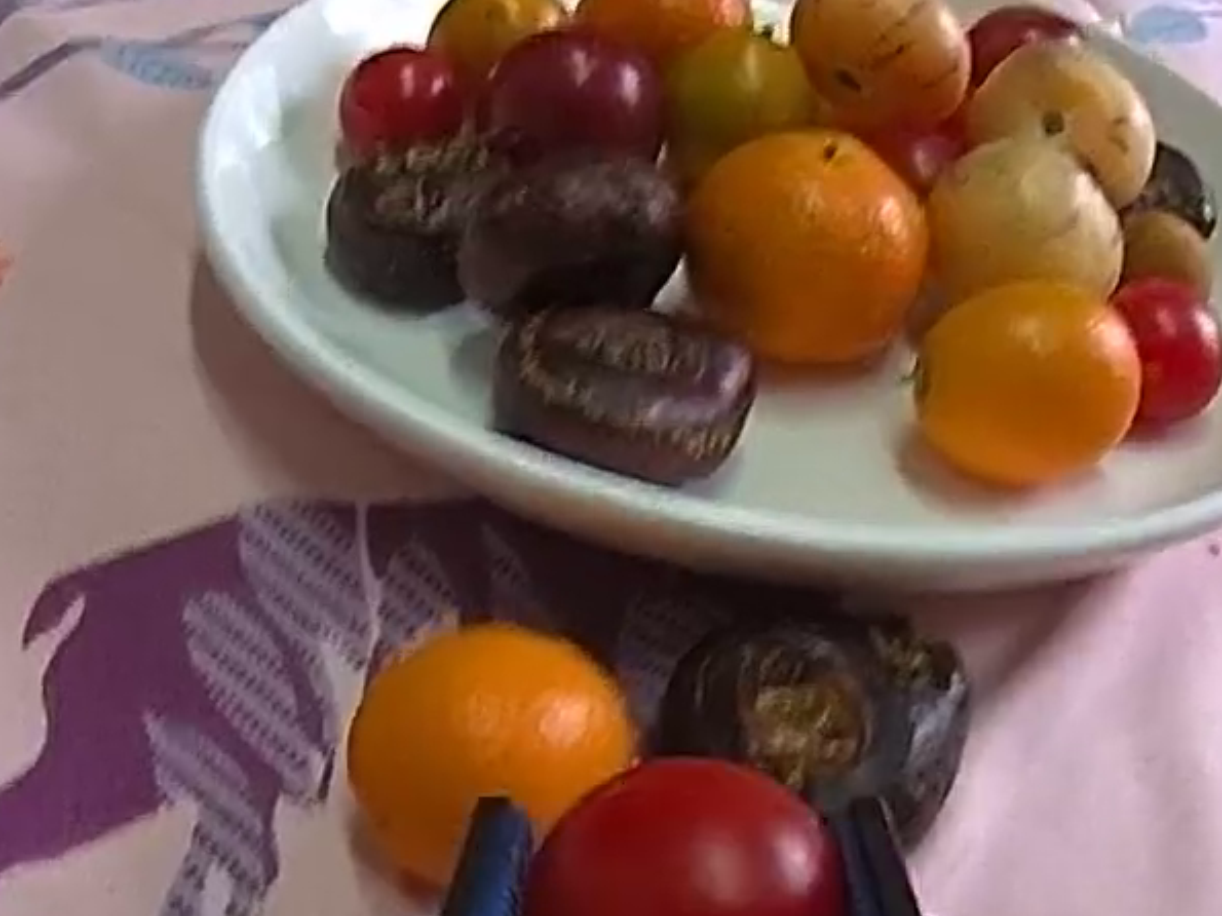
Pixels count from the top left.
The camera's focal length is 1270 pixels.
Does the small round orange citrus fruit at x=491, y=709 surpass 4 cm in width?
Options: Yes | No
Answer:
No
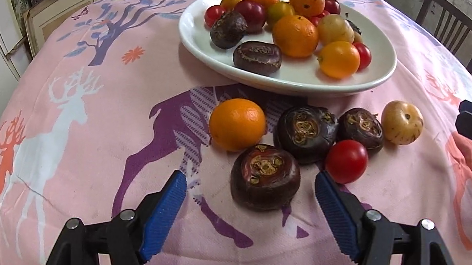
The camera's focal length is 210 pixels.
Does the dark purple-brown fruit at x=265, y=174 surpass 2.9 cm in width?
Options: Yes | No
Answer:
Yes
